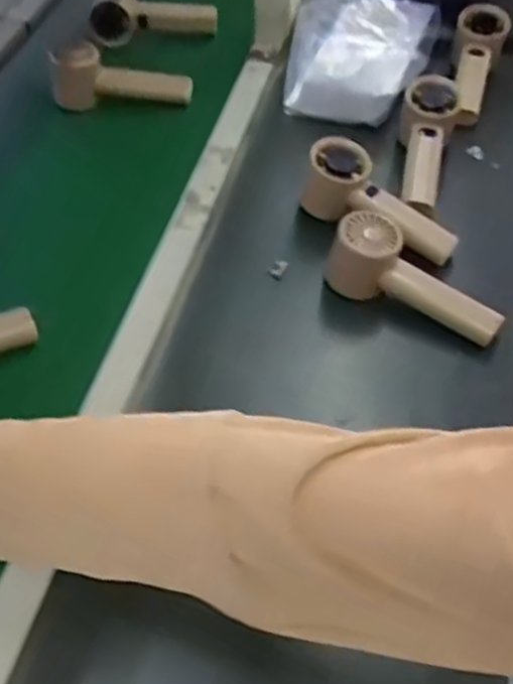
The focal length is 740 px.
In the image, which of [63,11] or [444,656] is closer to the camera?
[444,656]

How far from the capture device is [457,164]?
798 mm

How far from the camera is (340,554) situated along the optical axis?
334 mm

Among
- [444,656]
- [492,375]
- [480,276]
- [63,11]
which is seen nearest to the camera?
[444,656]

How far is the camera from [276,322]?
676 millimetres

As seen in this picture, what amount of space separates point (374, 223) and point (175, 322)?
191mm

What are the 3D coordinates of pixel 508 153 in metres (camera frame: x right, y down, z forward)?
(0.270, -0.202, 0.824)

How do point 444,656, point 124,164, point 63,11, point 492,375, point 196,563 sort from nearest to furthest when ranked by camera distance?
point 444,656, point 196,563, point 492,375, point 124,164, point 63,11

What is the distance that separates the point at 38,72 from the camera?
984 millimetres

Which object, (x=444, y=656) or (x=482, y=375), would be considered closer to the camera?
(x=444, y=656)

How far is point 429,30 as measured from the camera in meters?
0.899

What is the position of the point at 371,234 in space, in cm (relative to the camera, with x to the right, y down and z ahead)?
(9.8, -9.2, 64.7)

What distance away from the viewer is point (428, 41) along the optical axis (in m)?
0.907

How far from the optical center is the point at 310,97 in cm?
81.2

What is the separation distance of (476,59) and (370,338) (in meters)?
0.395

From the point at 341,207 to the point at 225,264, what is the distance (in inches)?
4.76

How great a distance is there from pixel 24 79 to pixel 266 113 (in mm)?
361

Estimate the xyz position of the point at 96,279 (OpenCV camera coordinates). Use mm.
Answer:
(-207, -80, 959)

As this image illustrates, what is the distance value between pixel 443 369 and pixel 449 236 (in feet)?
0.438

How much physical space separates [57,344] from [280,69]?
0.443 meters

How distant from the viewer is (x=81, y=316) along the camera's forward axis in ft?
3.207

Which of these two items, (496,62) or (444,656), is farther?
(496,62)

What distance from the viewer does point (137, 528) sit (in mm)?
408
